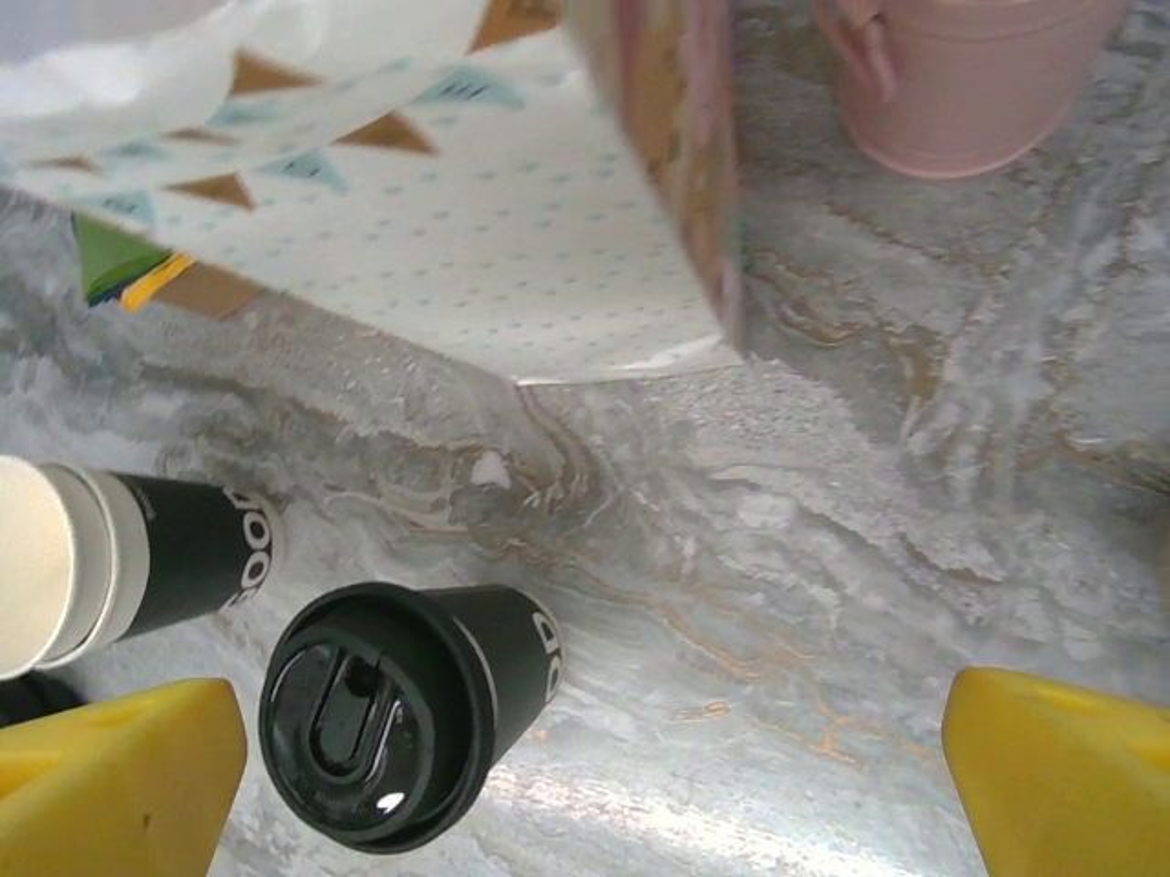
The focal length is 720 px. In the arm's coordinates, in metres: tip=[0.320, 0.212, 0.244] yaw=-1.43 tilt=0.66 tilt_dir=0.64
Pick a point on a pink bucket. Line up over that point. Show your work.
Pink bucket: pixel (960, 83)
Spot straight below the gripper: (779, 582)
Error right in the picture ≈ 0.074 m
Error up in the picture ≈ 0.163 m
Picture right, in the arm's axes = (cos(yaw), sin(yaw)) = (cos(-1.43), sin(-1.43)) = (0.140, -0.990)
Picture up, in the arm's axes = (-sin(yaw), cos(yaw)) = (0.990, 0.140)
Move = error right × picture right + error up × picture up = 0.074 × (0.140, -0.990) + 0.163 × (0.990, 0.140) = (0.172, -0.050) m
Goal = tip + move = (0.320, 0.212) + (0.172, -0.050) = (0.492, 0.162) m
Distance to move = √(0.172² + (-0.050)²) = 0.179 m
Lined up already (within 0.02 m)? 0.179 ≥ 0.02, so no
